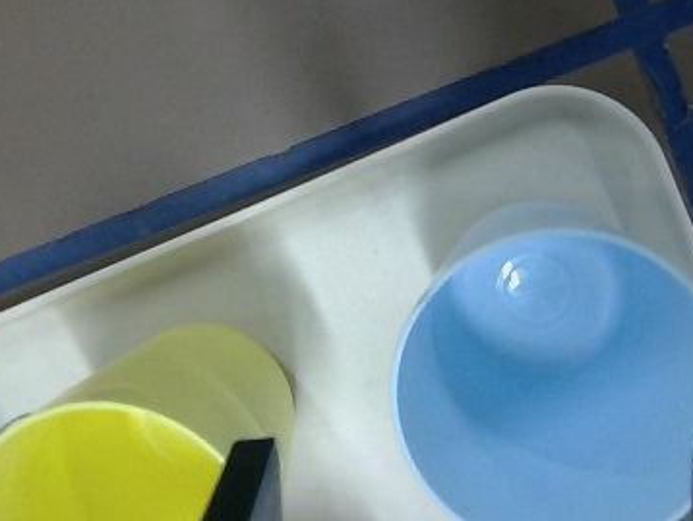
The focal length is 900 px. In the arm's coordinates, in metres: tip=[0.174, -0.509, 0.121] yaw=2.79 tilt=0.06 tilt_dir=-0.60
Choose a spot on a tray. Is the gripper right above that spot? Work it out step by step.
Tray: pixel (320, 270)
Where the gripper would land: (477, 298)
Error right in the picture ~ -0.049 m
Error up in the picture ~ 0.009 m
Picture right, in the arm's axes = (cos(yaw), sin(yaw)) = (cos(2.79), sin(2.79)) = (-0.939, 0.344)
Picture up, in the arm's axes = (-sin(yaw), cos(yaw)) = (-0.344, -0.939)
Move = error right * picture right + error up * picture up = -0.049 * (-0.939, 0.344) + 0.009 * (-0.344, -0.939) = (0.043, -0.025) m
Target = tip + move = (0.174, -0.509) + (0.043, -0.025) = (0.217, -0.534) m
Distance to move = sqrt(0.043**2 + (-0.025)**2) = 0.050 m
Lined up (within 0.02 m)? 0.050 >= 0.02, so no
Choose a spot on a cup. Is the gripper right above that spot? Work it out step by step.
Cup: pixel (566, 363)
Where the gripper would land: (477, 298)
Error right in the picture ~ 0.028 m
Error up in the picture ~ -0.021 m
Picture right, in the arm's axes = (cos(yaw), sin(yaw)) = (cos(2.79), sin(2.79)) = (-0.939, 0.344)
Picture up, in the arm's axes = (-sin(yaw), cos(yaw)) = (-0.344, -0.939)
Move = error right * picture right + error up * picture up = 0.028 * (-0.939, 0.344) + (-0.021) * (-0.344, -0.939) = (-0.019, 0.029) m
Target = tip + move = (0.174, -0.509) + (-0.019, 0.029) = (0.155, -0.480) m
Distance to move = sqrt((-0.019)**2 + 0.029**2) = 0.035 m
Lined up (within 0.02 m)? 0.035 >= 0.02, so no
